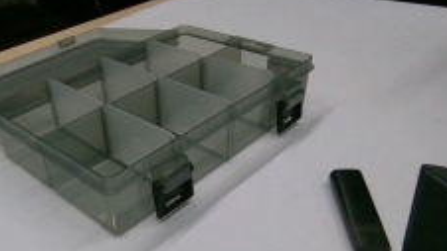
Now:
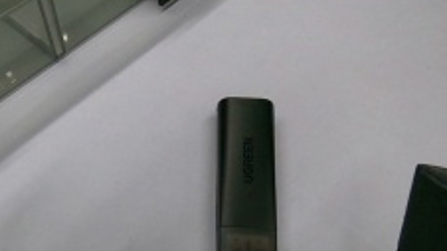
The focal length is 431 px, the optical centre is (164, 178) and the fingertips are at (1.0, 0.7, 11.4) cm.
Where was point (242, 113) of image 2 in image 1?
[345, 176]
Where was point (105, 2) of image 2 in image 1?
[245, 134]
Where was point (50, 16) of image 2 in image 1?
[231, 134]
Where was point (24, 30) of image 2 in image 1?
[205, 148]
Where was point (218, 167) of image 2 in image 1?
[339, 201]
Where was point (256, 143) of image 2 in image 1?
[358, 188]
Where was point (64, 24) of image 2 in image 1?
[232, 141]
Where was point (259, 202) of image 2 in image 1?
[367, 211]
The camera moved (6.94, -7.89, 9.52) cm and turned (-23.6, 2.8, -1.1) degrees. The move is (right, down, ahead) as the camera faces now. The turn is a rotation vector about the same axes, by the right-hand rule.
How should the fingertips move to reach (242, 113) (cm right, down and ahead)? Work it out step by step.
Same point in image 1: (345, 176)
Lens distortion: small
Corrected for the turn = (345, 176) rotated by (23.6, -2.8, 1.1) degrees = (337, -7)
Parallax in y = -7 - 113 = -120 px
Pixels from centre = -7 - 178 = -185 px
Depth = (focal length * move down - pixels from centre * move ahead) / parallax = (431 * (-7.89) - (-185) * 9.52) / (-120) = (-3400.59 - (-1761.2)) / (-120) = -1639.39 / (-120) = 13.7 cm
Right of the camera = (x - centre x) * depth / focal length = (242 - 164) * 13.7 / 431 = 2.5 cm
Down from the camera = (y - centre y) * depth / focal length = (113 - 178) * 13.7 / 431 = -2.1 cm
Offset = (right, down, depth) - fingertips = (2.5, -2.1, 13.7) - (1.0, 0.7, 11.4) = (1.5, -2.8, 2.3) cm
Is that point where the fingertips would close? no
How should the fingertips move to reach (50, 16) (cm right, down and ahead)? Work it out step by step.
Same point in image 1: (231, 134)
Lens distortion: small
Corrected for the turn = (231, 134) rotated by (23.6, -2.8, 1.1) degrees = (220, -63)
Parallax in x = 220 - 50 = 170 px
Pixels from centre = 220 - 164 = 56 px
Depth = (focal length * move right - pixels from centre * move ahead) / parallax = (431 * 6.94 - 56 * 9.52) / 170 = (2991.14 - 533.12) / 170 = 2458.02 / 170 = 14.5 cm
Right of the camera = (x - centre x) * depth / focal length = (50 - 164) * 14.5 / 431 = -3.8 cm
Down from the camera = (y - centre y) * depth / focal length = (16 - 178) * 14.5 / 431 = -5.5 cm
Offset = (right, down, depth) - fingertips = (-3.8, -5.5, 14.5) - (1.0, 0.7, 11.4) = (-4.8, -6.2, 3.1) cm
Is that point where the fingertips would close? no
